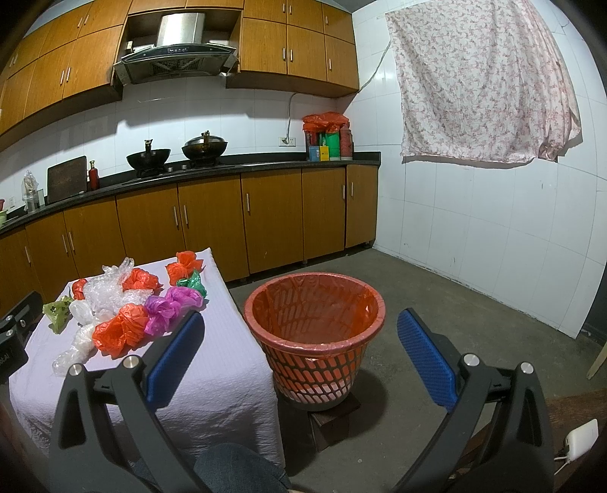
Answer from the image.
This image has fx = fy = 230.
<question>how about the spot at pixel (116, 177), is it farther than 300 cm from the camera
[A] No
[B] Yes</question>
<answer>[A]</answer>
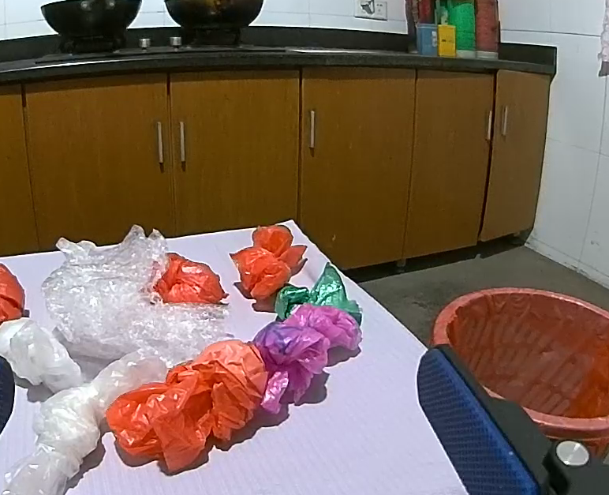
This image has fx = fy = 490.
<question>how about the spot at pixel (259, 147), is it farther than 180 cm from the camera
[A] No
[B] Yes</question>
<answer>[A]</answer>
